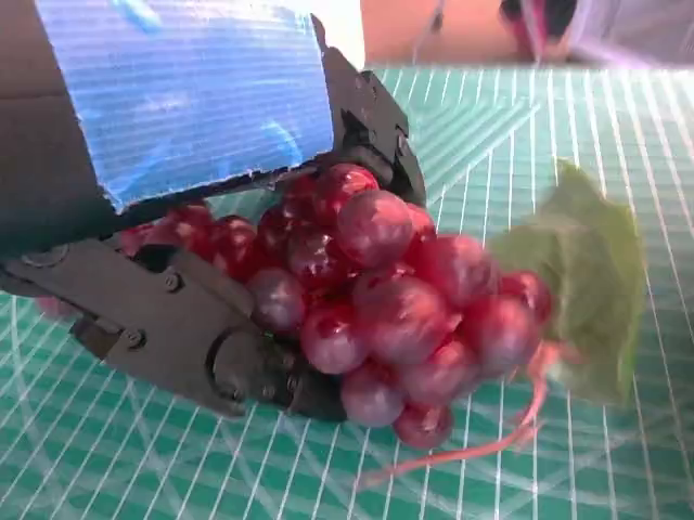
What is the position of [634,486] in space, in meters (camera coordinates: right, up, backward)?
(0.074, -0.057, -0.108)

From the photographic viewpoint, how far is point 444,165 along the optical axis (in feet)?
0.641

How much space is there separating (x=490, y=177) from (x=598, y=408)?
105 millimetres

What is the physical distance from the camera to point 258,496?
0.115 meters

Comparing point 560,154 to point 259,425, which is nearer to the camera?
point 259,425

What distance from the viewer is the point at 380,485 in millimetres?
114

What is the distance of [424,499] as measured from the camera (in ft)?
0.362

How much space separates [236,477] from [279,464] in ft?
0.040

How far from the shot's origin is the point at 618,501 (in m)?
0.106

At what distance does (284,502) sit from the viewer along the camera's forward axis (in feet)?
0.372

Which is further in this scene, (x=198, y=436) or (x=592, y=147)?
(x=592, y=147)

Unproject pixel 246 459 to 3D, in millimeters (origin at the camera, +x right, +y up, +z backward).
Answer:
(-29, -57, -122)

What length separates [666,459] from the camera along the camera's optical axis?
0.111 meters

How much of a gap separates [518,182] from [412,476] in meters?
0.129

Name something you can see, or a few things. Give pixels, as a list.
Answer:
- green leaf [591, 287]

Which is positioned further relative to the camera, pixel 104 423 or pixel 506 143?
pixel 506 143

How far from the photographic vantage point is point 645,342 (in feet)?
0.432
